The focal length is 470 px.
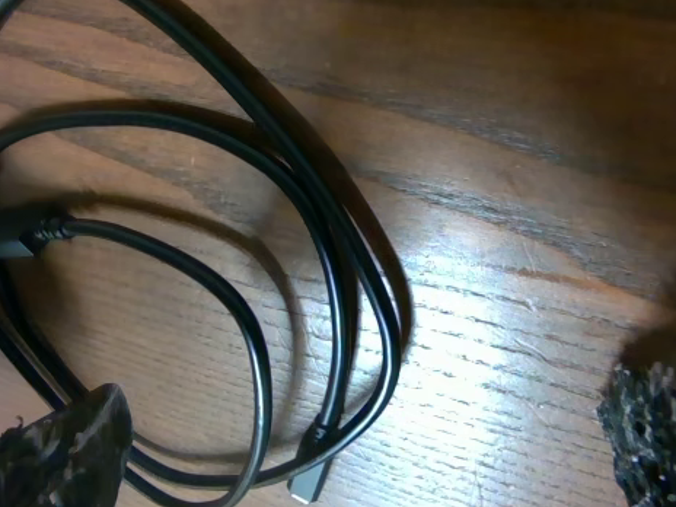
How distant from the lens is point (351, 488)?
0.456ft

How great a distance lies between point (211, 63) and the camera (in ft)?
0.318

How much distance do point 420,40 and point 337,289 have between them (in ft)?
0.176

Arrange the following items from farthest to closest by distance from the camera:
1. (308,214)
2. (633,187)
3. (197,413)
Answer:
(197,413) → (308,214) → (633,187)

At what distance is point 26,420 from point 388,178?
0.187 meters

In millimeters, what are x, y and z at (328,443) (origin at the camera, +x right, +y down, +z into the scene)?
(-2, 51, 127)

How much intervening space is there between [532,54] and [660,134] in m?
0.025

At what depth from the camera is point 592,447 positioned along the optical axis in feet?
0.341

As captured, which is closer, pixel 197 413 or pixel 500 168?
pixel 500 168

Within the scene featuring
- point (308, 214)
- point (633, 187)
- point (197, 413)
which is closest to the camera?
point (633, 187)

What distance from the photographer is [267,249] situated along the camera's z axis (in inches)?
4.51

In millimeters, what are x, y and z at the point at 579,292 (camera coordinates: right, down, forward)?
(47, 8, 91)

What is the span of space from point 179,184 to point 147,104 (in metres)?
0.019

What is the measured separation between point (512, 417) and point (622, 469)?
0.085 feet

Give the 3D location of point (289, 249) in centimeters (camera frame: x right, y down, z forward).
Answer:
(-1.1, -0.1, 11.2)

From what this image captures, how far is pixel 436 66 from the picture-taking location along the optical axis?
0.084 m

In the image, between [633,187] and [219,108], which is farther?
[219,108]

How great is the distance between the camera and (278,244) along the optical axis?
11.2 centimetres

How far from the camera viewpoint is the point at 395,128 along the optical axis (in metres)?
0.091

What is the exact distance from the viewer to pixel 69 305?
15.2 centimetres

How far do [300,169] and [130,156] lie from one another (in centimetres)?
4.8

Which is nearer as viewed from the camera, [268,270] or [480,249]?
[480,249]

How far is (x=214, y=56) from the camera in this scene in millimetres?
97
